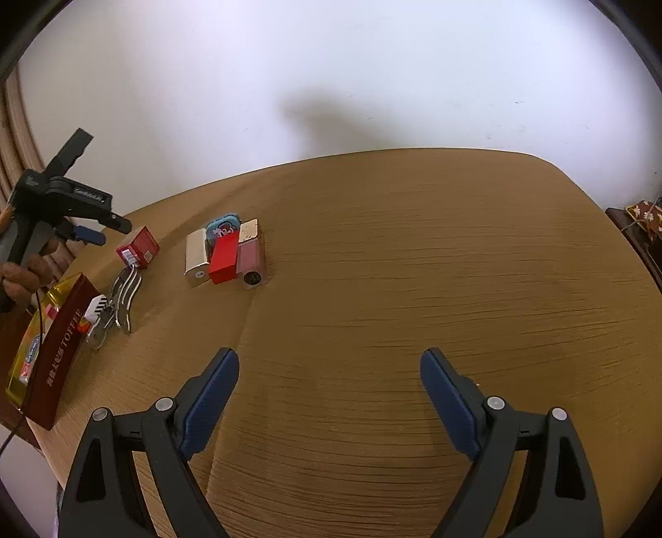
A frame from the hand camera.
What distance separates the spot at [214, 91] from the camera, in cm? About 39.0 cm.
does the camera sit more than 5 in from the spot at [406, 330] Yes.
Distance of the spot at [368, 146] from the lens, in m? About 0.454 m.
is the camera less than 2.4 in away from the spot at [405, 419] No.
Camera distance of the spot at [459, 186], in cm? About 31.5 cm.
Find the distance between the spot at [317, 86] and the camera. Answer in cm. About 38.5 cm.
